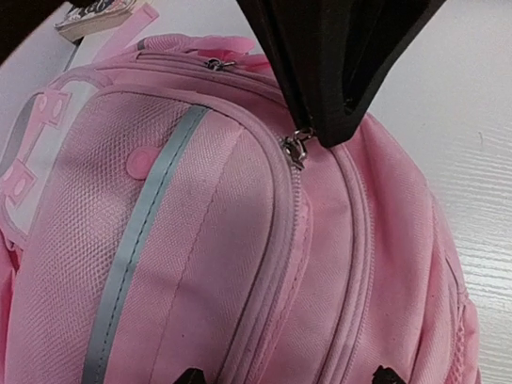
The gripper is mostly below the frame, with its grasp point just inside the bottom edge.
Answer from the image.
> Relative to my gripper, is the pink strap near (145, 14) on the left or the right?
left
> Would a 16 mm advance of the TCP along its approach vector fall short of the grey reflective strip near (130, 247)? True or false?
true
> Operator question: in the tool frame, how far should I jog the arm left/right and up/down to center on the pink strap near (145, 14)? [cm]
left 19.4 cm, then up 18.7 cm
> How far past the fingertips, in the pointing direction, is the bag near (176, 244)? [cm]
3.6 cm
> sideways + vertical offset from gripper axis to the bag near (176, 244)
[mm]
left 44 mm, then up 30 mm
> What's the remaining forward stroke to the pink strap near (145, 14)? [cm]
34.7 cm
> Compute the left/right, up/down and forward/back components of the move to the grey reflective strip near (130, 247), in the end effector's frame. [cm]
left 6.5 cm, then up 2.8 cm, then forward 3.7 cm
